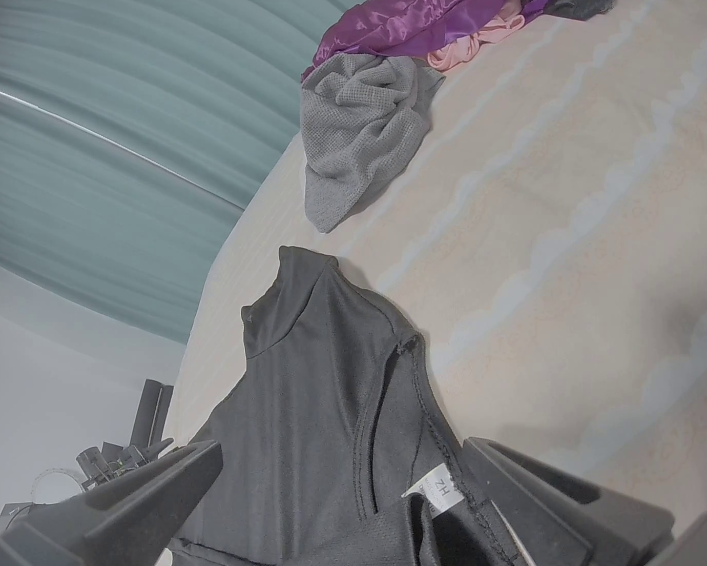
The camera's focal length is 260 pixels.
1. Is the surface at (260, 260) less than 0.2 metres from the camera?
No.
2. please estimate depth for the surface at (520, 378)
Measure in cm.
10.5 centimetres.
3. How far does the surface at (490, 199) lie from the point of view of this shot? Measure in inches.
6.3 inches.
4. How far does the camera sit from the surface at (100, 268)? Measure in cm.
159.1 centimetres.
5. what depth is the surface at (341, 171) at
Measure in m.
0.263 metres.
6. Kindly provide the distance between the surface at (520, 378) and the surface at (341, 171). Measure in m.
0.238 metres.
